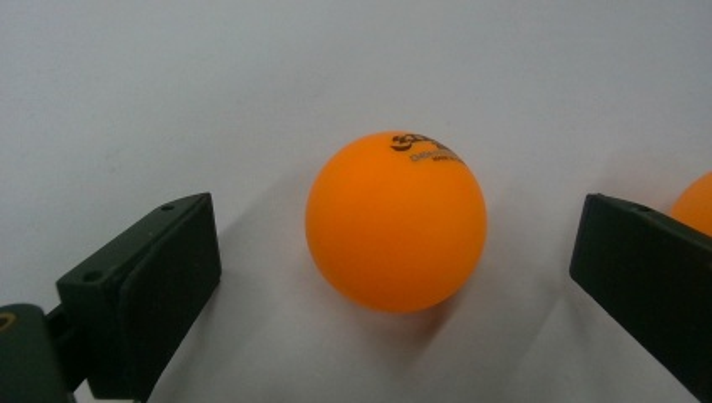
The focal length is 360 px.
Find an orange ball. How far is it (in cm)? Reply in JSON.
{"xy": [397, 214], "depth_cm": 6.8}
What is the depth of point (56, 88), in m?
0.121
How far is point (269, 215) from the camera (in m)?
0.104
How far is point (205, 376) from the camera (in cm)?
8.5
